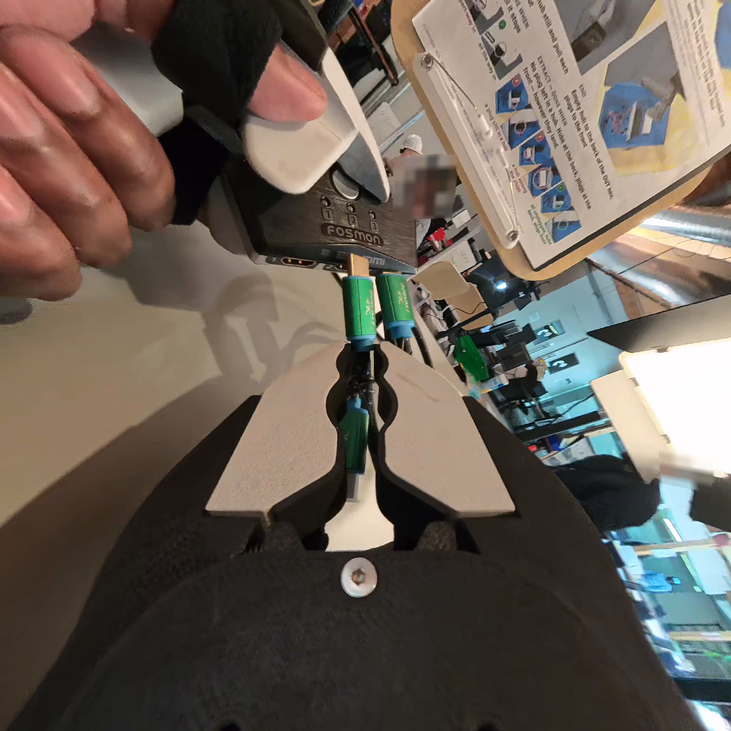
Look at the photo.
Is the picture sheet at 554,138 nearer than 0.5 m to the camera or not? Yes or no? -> Yes
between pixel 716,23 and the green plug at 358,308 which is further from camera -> The more distant is pixel 716,23.
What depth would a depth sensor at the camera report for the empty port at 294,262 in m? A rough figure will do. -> Roughly 0.13 m.
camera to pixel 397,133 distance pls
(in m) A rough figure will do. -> The depth is 1.65 m.
